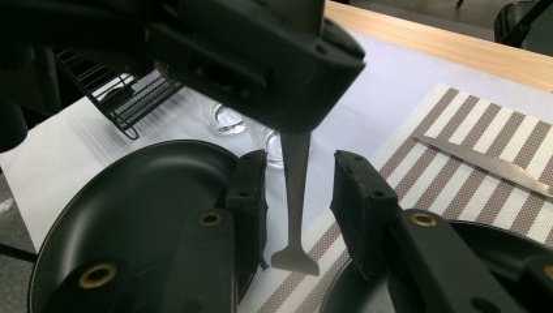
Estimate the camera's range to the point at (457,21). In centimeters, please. 145.6
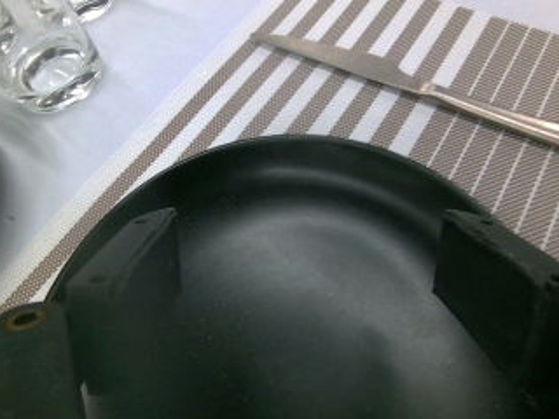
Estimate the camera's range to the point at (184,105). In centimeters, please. 24.2
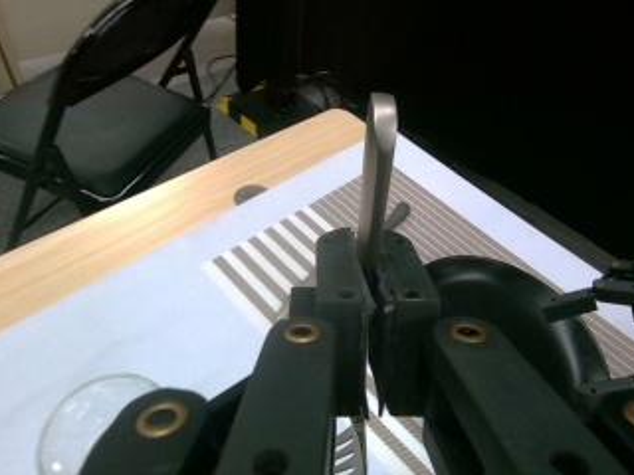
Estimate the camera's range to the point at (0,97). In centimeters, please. 90.6
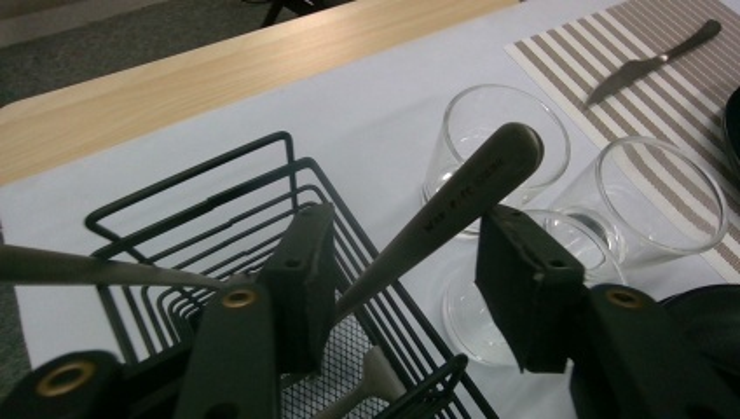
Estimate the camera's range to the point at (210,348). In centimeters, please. 6.0
